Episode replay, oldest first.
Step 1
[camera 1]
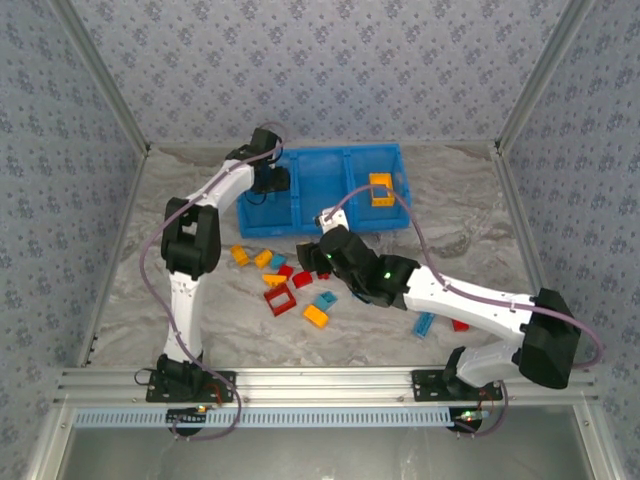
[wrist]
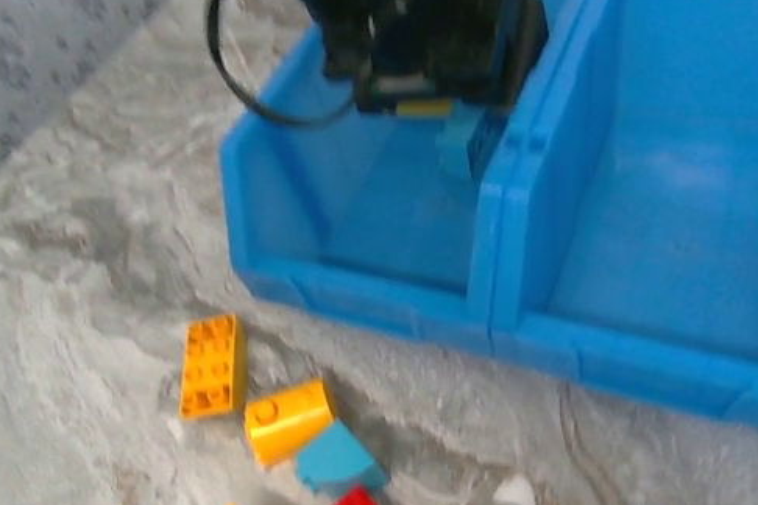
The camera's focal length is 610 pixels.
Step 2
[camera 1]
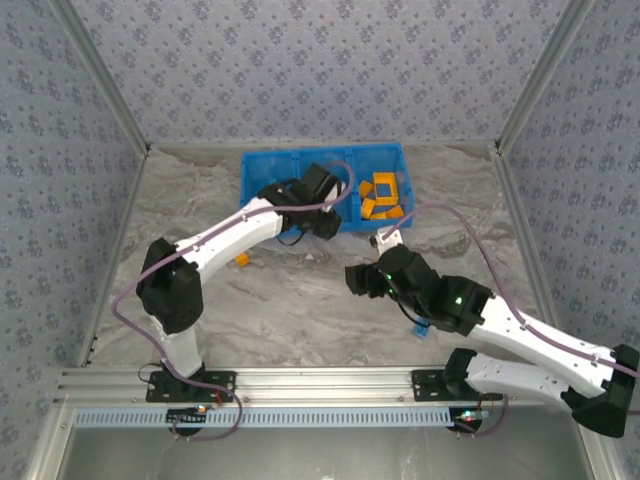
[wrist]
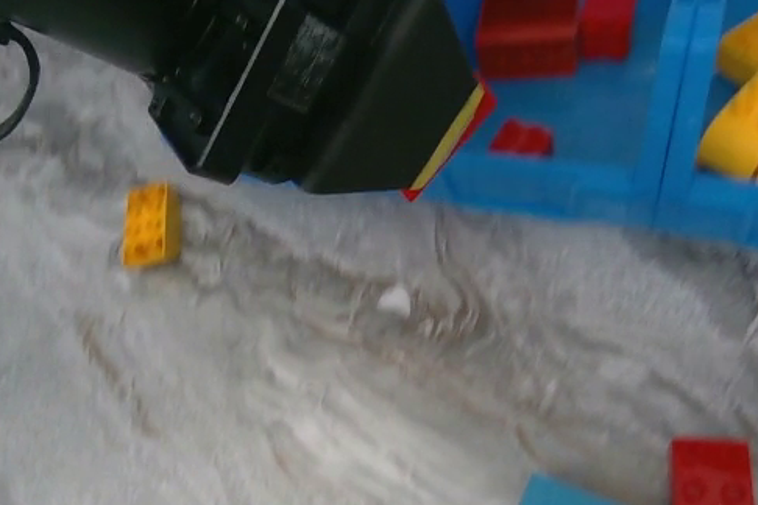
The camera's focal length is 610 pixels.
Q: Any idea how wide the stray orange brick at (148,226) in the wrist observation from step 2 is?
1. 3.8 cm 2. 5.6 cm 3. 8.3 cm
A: 1
